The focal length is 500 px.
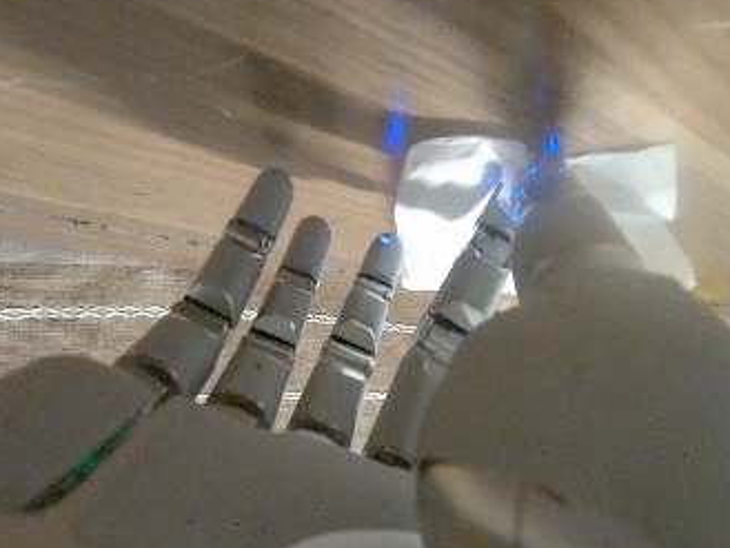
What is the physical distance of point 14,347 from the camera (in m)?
0.54

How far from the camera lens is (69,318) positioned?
0.57 metres

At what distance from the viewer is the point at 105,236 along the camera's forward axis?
413 mm

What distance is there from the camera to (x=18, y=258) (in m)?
0.55

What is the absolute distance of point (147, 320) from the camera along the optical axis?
0.61 metres

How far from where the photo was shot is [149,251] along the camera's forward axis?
50.3 centimetres
